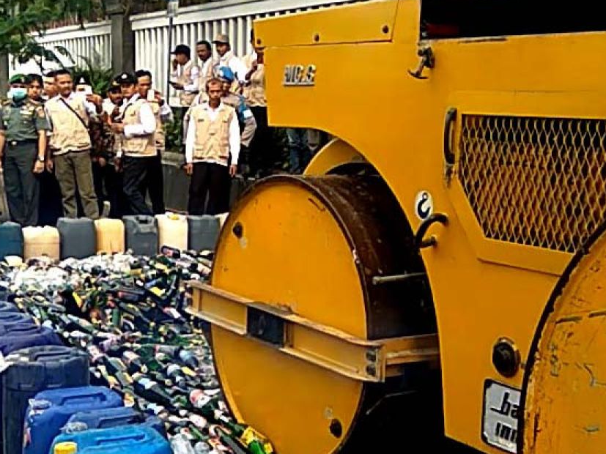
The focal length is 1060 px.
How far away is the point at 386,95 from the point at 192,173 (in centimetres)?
702

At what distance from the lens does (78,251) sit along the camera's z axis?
29.2 feet

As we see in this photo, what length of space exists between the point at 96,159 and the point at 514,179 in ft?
28.0

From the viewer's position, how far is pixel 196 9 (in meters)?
12.7

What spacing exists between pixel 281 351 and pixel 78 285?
12.9 ft

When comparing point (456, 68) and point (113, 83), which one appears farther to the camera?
point (113, 83)

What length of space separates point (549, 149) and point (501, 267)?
374 mm

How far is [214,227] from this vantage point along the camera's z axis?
9.11 m

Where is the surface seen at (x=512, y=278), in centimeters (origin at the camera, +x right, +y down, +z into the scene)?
(60, 15, 305)

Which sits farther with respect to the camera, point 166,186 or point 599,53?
point 166,186

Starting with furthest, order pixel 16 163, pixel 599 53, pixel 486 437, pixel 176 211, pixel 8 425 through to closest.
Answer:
pixel 176 211 → pixel 16 163 → pixel 8 425 → pixel 486 437 → pixel 599 53

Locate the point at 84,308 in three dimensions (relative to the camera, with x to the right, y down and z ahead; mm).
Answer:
(-1489, 557, 7166)

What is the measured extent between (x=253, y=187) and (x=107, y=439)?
3.93 ft

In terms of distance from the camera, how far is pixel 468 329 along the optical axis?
3.22 meters

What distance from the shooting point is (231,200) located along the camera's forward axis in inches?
428

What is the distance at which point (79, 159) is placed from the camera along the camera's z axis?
10.6 m

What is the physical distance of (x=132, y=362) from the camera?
19.6ft

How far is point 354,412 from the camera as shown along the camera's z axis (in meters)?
3.76

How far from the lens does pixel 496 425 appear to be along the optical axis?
315 cm

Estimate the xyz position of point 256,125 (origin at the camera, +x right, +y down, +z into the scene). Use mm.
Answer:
(-482, -1059, 11041)

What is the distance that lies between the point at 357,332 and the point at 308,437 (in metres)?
0.61

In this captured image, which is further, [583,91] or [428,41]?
[428,41]

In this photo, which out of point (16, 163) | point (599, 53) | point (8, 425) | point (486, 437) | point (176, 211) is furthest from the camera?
point (176, 211)
